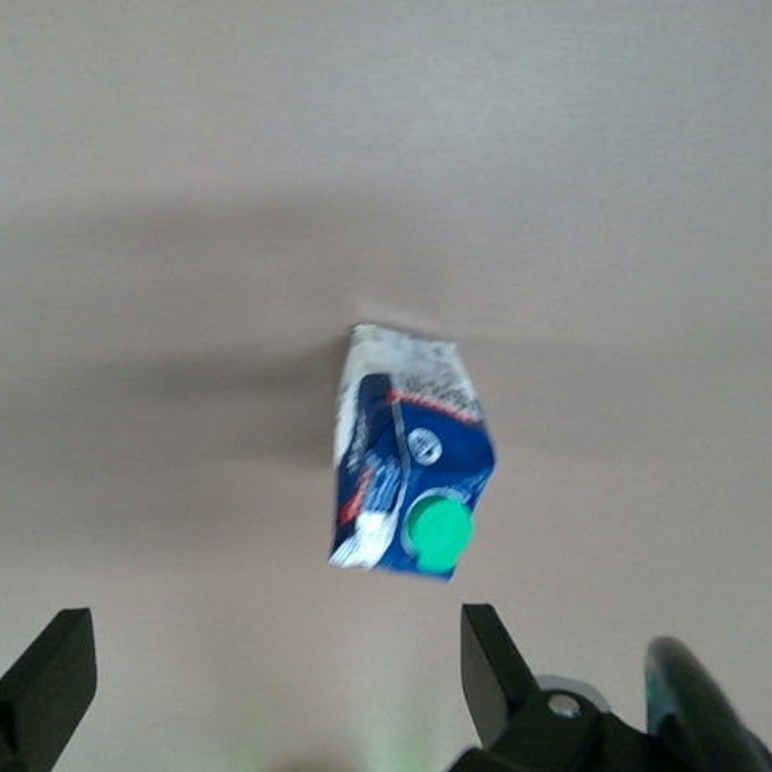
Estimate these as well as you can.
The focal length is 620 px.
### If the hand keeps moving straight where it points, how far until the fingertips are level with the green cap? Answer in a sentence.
The fingertips would come level with the green cap after a forward move of 5.1 inches.

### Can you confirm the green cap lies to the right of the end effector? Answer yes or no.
yes

